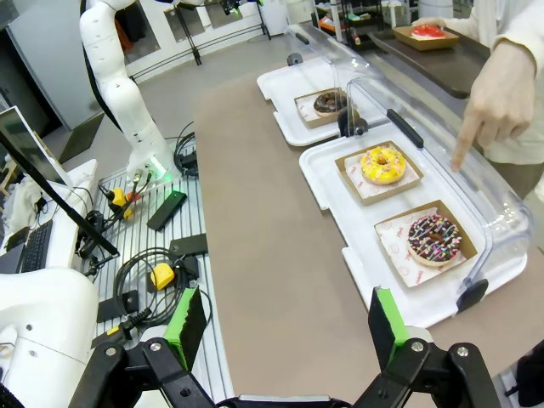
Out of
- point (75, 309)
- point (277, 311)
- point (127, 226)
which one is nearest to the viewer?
point (75, 309)

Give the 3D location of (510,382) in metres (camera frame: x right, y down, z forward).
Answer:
(0.844, 0.607, 0.729)

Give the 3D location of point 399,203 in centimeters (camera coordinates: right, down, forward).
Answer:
(24.5, -1.5, 56.5)

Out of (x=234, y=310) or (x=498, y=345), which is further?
(x=234, y=310)

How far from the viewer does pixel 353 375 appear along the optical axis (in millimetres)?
403

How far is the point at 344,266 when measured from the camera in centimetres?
52.1

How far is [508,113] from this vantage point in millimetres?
247

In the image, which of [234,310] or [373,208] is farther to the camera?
[373,208]

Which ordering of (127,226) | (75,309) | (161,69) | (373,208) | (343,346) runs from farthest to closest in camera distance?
1. (161,69)
2. (127,226)
3. (373,208)
4. (343,346)
5. (75,309)

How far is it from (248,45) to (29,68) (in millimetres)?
2979

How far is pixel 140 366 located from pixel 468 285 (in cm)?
43.2

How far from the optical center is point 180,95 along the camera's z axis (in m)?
3.071

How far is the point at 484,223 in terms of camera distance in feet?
0.990

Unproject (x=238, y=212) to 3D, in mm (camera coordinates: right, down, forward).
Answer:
(-74, 4, 664)

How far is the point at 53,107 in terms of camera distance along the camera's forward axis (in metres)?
3.299

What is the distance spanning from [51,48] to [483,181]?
4.338m

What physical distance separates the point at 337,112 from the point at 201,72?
10.222ft

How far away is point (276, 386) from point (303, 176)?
0.439m

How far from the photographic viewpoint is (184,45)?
11.728ft

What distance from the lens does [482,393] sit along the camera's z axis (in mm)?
68

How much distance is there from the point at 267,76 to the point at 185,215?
0.551 metres

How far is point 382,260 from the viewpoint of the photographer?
1.636 feet

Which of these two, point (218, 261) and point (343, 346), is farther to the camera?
point (218, 261)
